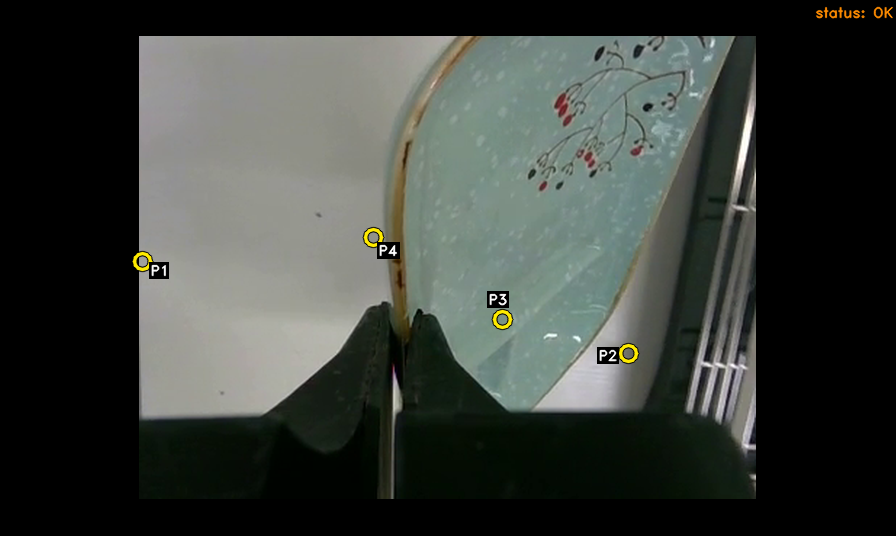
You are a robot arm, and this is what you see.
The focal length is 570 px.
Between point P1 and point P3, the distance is 34.2 centimetres.
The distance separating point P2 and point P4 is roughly 21.6 centimetres.
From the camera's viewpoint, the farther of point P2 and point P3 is point P2.
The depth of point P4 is 41.7 centimetres.
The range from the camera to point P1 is 41.8 centimetres.
